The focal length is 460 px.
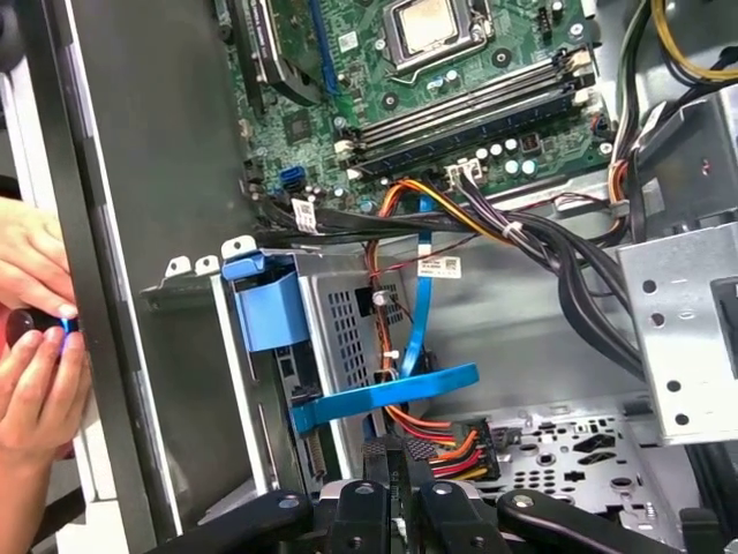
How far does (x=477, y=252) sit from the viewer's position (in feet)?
1.024

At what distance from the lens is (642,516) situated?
173 mm

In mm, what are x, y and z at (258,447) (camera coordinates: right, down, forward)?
(-47, 71, 199)

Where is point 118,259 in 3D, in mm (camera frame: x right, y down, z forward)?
(-112, -11, 204)

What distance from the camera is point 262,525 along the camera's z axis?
0.102m

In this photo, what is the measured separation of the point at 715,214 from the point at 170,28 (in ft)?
1.048

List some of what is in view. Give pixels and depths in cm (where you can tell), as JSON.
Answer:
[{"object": "blue flat cable", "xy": [421, 290]}, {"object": "case wall", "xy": [149, 174], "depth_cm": 24.3}]

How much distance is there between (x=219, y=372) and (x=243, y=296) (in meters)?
0.102

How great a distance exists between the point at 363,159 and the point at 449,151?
57 millimetres

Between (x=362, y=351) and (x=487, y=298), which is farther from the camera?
(x=487, y=298)

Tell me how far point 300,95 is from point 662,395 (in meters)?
0.250

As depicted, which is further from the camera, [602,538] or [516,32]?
[516,32]

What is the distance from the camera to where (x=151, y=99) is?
0.260 metres

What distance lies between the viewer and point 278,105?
0.343 metres

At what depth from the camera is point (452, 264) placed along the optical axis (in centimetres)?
26.5

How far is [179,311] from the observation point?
0.832 ft

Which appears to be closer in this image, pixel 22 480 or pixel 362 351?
pixel 362 351

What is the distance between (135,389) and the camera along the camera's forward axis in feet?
0.664
